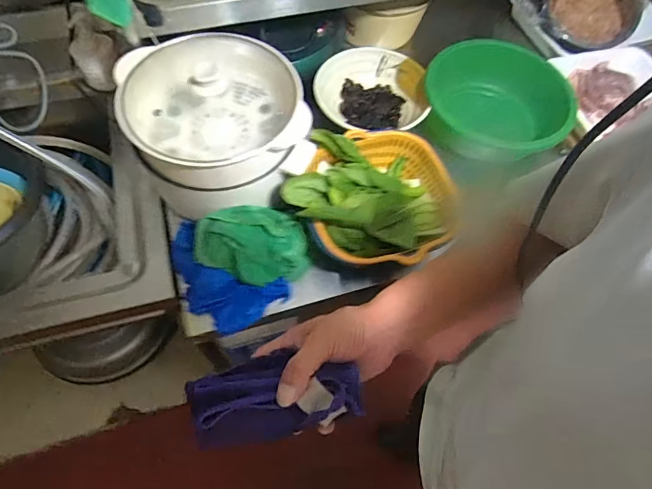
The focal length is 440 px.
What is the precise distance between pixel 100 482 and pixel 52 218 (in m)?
0.770

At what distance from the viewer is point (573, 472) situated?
0.311 meters

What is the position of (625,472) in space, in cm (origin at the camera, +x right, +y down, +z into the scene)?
(20.5, 15.6, 30.2)

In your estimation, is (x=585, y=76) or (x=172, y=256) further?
(x=585, y=76)

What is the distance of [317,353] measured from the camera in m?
0.392

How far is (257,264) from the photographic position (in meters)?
0.666

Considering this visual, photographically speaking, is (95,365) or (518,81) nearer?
(518,81)

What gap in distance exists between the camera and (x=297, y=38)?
0.847 meters

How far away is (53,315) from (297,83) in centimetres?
51.1

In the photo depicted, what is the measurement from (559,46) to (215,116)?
766mm

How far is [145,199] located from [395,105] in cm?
48.6

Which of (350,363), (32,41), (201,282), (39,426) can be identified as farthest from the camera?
(39,426)

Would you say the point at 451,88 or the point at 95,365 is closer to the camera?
the point at 451,88

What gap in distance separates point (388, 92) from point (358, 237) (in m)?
0.369

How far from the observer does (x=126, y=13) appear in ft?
1.963

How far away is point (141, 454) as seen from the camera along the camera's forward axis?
1.275 m

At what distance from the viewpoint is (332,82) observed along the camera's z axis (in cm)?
85.2

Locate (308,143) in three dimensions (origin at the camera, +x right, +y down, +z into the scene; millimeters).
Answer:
(-28, -159, 696)

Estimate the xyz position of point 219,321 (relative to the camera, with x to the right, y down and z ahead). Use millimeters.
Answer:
(-160, 116, 663)

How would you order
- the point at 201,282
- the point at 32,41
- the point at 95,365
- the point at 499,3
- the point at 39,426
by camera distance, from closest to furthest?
the point at 201,282 < the point at 32,41 < the point at 499,3 < the point at 95,365 < the point at 39,426

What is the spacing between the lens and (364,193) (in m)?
0.667

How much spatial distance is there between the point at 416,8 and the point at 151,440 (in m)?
1.322

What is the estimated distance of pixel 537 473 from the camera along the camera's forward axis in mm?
316
